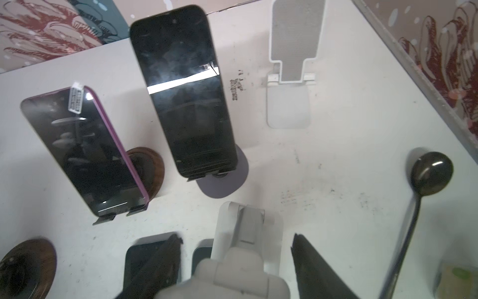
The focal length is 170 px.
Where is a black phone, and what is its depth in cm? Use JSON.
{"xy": [171, 39], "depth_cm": 14.5}
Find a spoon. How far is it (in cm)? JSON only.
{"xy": [432, 170], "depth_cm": 20.6}
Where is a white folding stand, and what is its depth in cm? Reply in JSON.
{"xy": [297, 16], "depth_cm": 20.1}
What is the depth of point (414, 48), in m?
0.33
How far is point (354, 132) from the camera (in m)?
0.25
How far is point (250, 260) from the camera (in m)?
0.09
